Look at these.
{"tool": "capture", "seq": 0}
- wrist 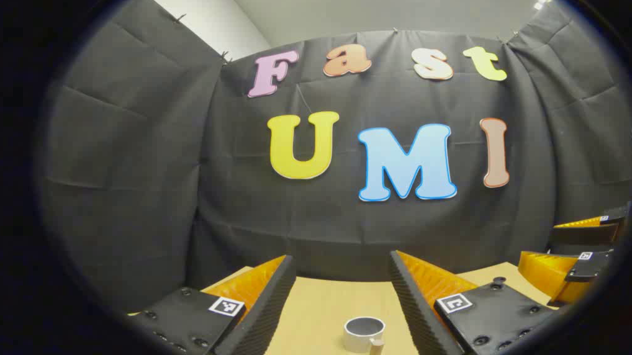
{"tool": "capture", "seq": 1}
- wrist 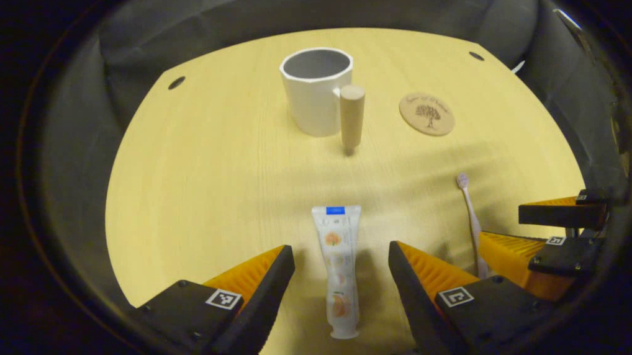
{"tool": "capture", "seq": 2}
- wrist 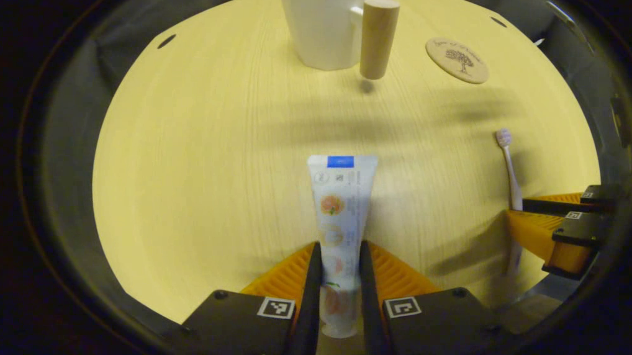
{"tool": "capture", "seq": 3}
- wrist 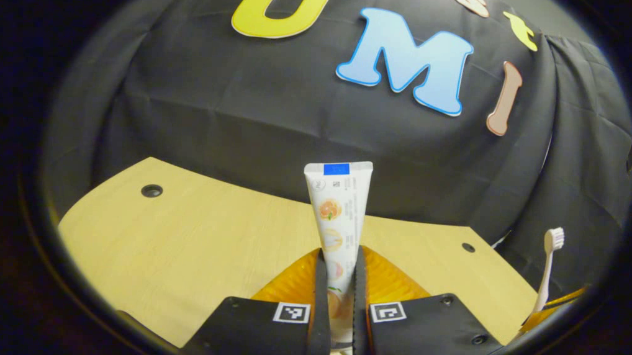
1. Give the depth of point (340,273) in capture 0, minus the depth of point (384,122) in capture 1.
0.361 metres
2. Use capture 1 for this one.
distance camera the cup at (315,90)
0.153 metres
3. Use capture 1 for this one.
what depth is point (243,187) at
0.200 metres
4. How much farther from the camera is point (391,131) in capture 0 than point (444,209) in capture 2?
0.406 metres
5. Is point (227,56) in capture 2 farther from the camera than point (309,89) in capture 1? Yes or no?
yes
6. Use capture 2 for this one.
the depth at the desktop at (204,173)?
0.163 metres
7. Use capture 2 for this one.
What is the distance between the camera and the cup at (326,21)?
0.105 metres
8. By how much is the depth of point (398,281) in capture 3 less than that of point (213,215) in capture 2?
0.068 metres
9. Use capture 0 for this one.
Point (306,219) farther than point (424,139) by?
0.103 metres
